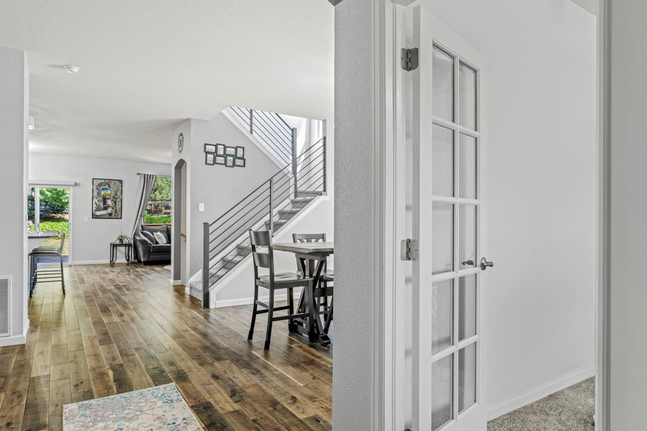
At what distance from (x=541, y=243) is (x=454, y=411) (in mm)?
1247

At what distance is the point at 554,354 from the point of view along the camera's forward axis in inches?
103

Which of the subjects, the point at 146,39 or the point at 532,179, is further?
the point at 146,39

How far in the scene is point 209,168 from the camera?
606 cm

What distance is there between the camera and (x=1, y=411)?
2.17 m

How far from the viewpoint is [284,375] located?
9.22 ft

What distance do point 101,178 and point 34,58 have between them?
6595 millimetres

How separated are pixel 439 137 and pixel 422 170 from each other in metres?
0.26

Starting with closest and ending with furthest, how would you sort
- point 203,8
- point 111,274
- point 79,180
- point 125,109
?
point 203,8 < point 125,109 < point 111,274 < point 79,180

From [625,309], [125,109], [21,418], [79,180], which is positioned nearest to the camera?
[625,309]

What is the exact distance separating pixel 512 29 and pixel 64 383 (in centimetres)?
354

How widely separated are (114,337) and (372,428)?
292 cm

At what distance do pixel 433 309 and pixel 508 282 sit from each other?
85cm

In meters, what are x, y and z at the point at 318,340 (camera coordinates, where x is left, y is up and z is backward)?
(0.05, -1.12, -3.61)

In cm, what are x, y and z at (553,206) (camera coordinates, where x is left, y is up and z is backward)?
(-142, 5, -261)

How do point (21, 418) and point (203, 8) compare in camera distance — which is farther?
point (203, 8)

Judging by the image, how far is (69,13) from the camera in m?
2.86

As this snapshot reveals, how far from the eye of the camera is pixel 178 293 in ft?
19.1

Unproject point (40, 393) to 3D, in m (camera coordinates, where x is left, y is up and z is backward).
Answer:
(1.76, -1.11, -2.41)

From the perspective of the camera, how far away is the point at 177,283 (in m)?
6.53

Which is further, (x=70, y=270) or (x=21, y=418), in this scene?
(x=70, y=270)

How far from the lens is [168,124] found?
20.8 ft

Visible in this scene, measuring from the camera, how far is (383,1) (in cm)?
156
